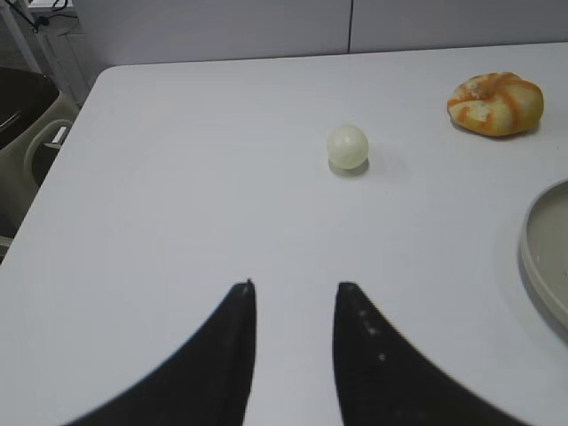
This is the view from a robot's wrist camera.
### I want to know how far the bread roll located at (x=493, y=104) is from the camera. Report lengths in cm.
47.4 cm

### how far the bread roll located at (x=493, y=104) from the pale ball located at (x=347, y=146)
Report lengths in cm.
17.3 cm

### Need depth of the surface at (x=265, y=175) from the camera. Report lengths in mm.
475 mm

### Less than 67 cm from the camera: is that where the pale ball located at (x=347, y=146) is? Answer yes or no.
yes

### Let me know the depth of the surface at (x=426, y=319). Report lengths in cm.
34.9 cm

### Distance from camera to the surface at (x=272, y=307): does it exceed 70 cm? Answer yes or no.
no

